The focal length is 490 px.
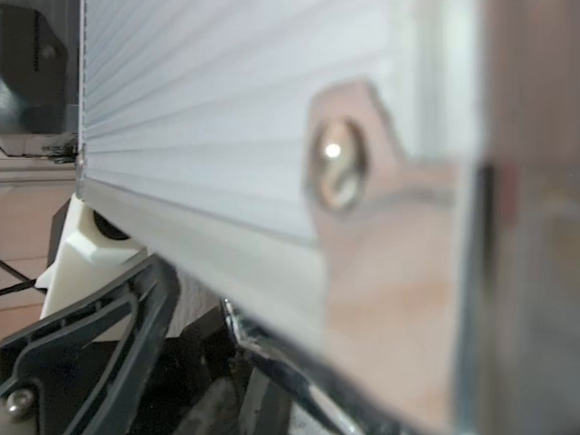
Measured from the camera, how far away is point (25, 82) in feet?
0.722

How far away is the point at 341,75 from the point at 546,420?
0.027m

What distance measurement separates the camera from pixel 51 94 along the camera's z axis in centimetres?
22.4

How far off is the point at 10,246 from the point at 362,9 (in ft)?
3.038

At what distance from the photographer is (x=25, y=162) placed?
0.891m

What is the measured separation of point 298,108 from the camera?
0.045m

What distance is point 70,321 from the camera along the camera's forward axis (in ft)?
0.612

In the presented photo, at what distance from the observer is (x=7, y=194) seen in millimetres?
877

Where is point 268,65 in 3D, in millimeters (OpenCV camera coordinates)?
(-2, -15, 50)

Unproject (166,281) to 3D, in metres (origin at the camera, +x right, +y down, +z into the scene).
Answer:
(-0.034, 0.016, 0.155)

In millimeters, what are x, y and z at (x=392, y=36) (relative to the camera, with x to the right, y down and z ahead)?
(8, -13, 34)

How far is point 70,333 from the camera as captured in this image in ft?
0.596

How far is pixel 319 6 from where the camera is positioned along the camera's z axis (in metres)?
0.042

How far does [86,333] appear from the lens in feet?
0.603

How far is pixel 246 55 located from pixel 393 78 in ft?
0.080
